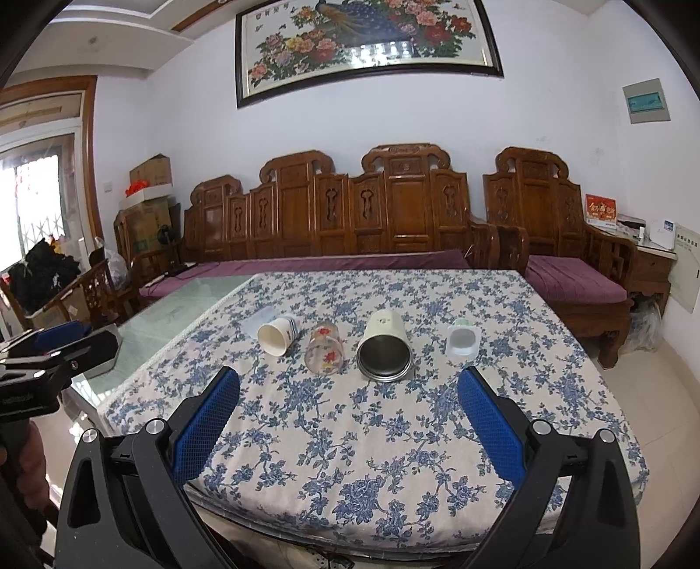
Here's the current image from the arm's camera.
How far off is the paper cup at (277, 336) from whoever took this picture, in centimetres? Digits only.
52.0
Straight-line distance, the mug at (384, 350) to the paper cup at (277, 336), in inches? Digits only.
8.4
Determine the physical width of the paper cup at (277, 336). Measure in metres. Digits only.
0.085
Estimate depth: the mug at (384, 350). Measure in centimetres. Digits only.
45.6
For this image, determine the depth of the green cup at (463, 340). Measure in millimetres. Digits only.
454
